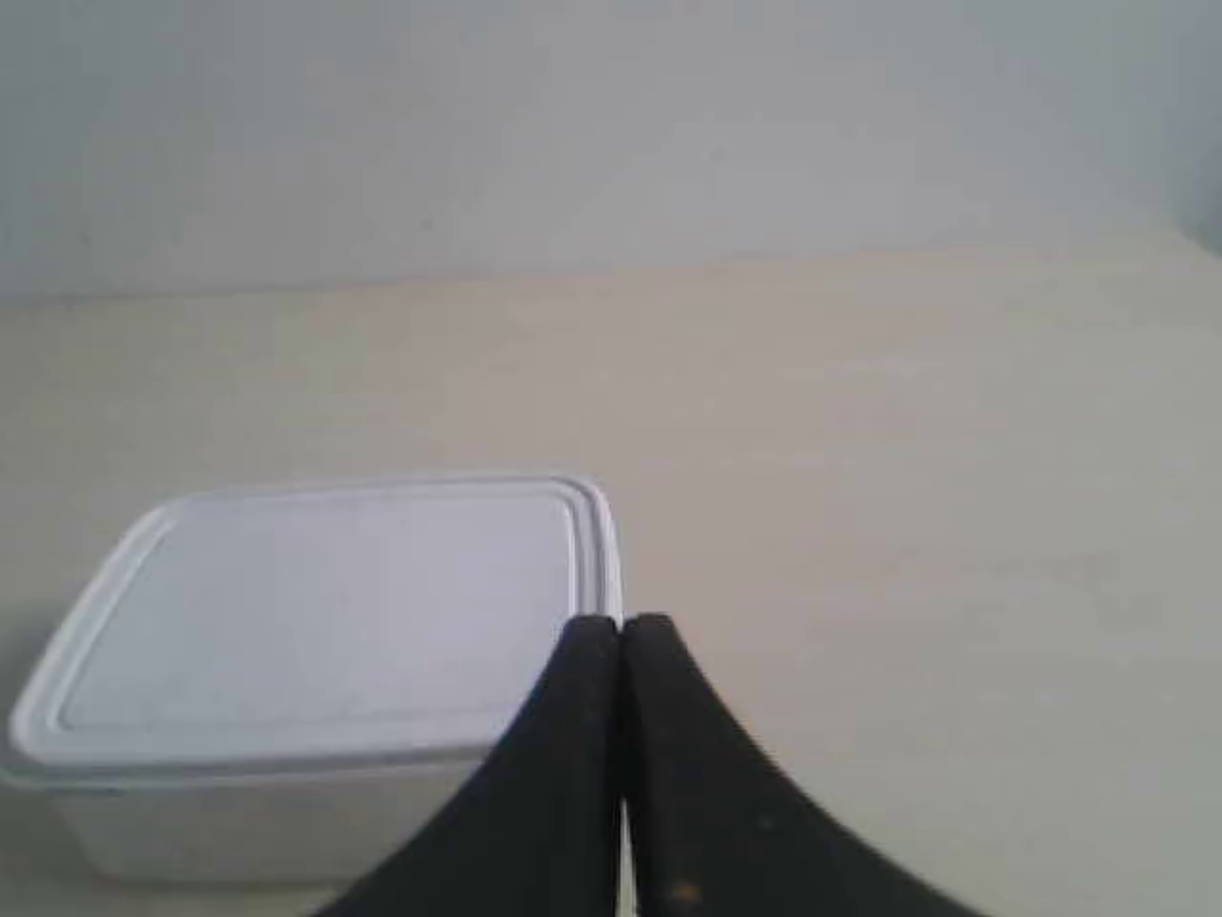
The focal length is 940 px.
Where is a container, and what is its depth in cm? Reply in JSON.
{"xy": [281, 673], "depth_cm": 30.0}
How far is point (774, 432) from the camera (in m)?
0.509
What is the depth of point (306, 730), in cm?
28.0
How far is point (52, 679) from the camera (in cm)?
30.5
